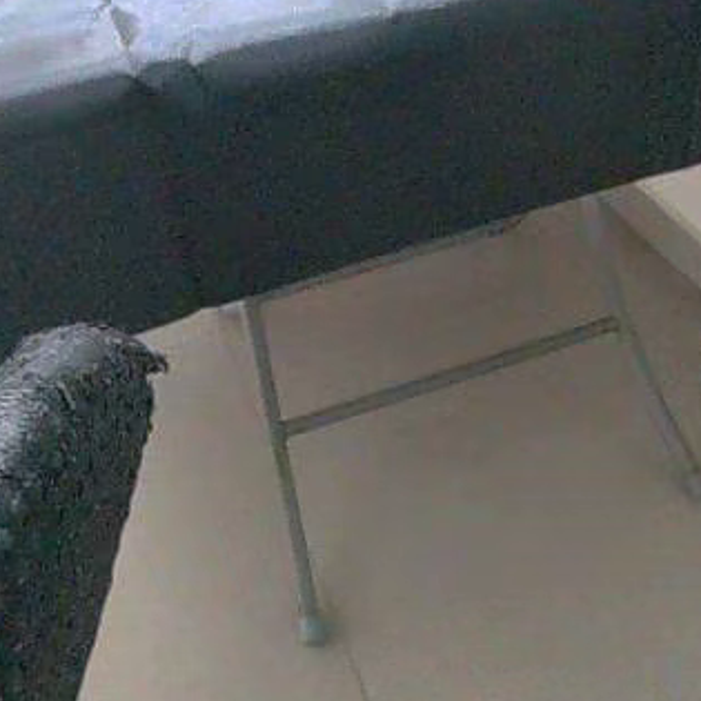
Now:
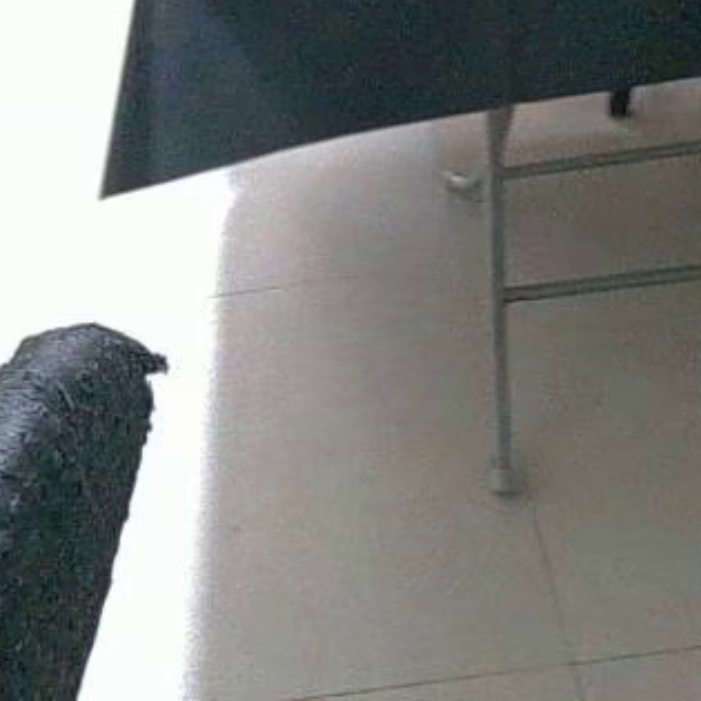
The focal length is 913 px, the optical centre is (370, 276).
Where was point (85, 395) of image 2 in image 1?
on the gripper
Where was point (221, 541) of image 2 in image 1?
out of view
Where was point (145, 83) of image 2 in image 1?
out of view
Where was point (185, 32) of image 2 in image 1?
out of view
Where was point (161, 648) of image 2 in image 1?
out of view
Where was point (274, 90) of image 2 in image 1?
out of view
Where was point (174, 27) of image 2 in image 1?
out of view
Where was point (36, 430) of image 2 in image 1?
on the gripper
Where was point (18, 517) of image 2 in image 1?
on the gripper
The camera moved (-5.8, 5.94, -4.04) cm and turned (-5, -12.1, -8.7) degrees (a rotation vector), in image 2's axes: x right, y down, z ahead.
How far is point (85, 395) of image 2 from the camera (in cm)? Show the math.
Match in image 1: it moves with the camera, so can't triangulate
Depth by eye ≈ 8.1 cm
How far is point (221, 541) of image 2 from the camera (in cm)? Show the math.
Match in image 1: out of view, so can't triangulate
Depth by eye ≈ 102.3 cm
